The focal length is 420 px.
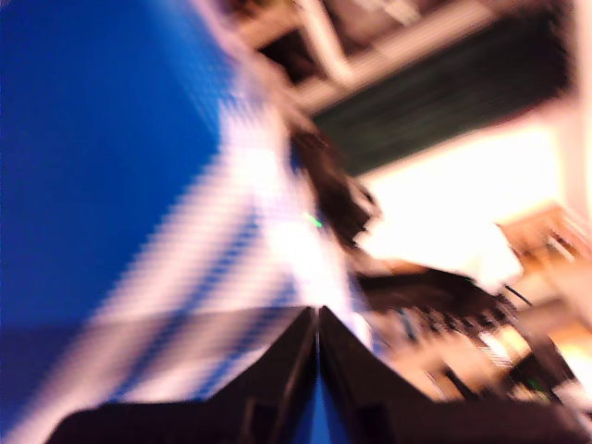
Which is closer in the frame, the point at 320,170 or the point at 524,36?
the point at 320,170

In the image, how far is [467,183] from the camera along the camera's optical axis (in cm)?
300.4

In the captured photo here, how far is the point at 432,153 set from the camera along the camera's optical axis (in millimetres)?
2843

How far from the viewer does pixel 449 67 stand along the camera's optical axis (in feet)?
8.126

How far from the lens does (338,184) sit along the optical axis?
0.443 m

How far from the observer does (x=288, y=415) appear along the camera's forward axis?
0.265 feet

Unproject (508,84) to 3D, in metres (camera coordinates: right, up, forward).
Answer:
(1.234, 0.893, 2.572)

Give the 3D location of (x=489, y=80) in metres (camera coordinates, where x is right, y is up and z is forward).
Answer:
(1.109, 0.912, 2.544)

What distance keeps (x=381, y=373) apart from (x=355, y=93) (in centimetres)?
262.4

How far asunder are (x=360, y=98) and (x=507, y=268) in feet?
7.202

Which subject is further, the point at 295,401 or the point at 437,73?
the point at 437,73

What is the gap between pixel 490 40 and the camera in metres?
2.396

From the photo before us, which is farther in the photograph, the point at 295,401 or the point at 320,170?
the point at 320,170

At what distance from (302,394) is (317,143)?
1.088ft

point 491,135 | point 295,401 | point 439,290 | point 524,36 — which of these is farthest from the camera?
point 491,135

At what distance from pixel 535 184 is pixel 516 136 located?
445 mm

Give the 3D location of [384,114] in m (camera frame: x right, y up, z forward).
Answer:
(0.493, 0.735, 2.642)

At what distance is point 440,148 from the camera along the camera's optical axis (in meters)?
2.827

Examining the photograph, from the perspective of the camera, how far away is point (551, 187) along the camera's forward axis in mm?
3033

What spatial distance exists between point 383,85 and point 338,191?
2276 millimetres

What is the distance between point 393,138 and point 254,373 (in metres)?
2.801

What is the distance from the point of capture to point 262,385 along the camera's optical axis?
3.34 inches

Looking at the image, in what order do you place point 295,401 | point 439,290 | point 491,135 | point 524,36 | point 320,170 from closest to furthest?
point 295,401 < point 320,170 < point 439,290 < point 524,36 < point 491,135
